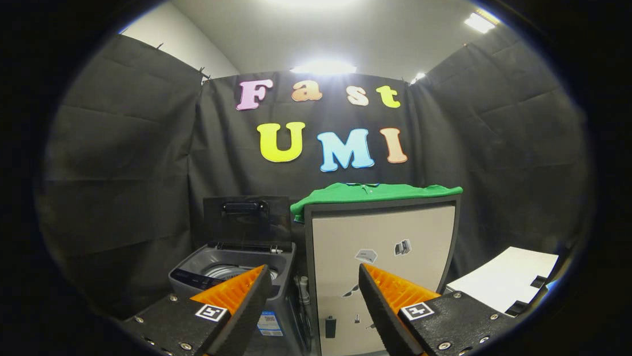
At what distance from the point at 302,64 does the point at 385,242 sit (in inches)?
117.29

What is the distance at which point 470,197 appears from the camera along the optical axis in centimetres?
83.8

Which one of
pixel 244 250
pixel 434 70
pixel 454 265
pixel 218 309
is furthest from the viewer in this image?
pixel 434 70

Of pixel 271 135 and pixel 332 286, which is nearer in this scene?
pixel 332 286

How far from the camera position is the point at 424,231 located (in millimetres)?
379

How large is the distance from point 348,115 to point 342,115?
0.151 ft

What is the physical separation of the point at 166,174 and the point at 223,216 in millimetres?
574

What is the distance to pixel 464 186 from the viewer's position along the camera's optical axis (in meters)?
0.876

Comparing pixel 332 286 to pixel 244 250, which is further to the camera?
pixel 244 250

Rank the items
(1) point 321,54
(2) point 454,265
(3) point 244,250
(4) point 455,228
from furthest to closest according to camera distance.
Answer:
(1) point 321,54 → (2) point 454,265 → (3) point 244,250 → (4) point 455,228

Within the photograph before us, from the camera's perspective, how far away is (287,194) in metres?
1.142

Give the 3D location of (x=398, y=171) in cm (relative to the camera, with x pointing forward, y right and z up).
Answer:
(119.0, 56.1, 5.7)

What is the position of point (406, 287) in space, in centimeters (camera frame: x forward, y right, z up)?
(9.2, 5.9, -8.0)

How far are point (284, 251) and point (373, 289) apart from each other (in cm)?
56.3

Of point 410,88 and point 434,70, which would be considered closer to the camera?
point 434,70

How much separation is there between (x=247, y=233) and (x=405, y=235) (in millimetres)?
520

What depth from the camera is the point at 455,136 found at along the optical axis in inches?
36.99

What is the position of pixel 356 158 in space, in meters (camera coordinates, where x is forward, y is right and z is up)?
(1.201, 0.263, 0.150)

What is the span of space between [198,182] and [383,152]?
1222mm

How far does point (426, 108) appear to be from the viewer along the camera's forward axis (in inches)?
45.27

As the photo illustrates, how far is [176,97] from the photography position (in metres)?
0.898

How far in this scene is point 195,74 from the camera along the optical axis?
1.051 metres

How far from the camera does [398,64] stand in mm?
2195
